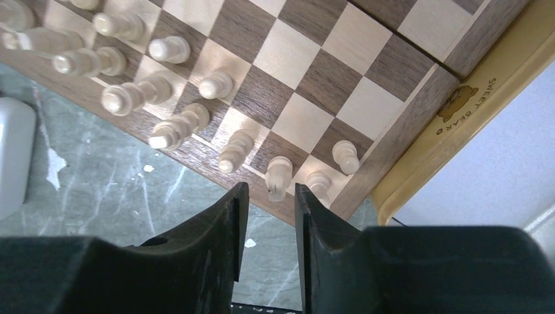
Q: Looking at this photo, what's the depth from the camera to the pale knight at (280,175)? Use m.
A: 0.180 meters
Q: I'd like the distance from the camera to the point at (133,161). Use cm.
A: 23.0 centimeters
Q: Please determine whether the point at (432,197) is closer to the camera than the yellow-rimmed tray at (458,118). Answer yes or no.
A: No
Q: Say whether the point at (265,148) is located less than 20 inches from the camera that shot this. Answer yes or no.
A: Yes
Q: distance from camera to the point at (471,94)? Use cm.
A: 16.7 centimeters
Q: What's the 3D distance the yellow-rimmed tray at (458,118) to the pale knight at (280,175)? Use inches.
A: 4.4 inches
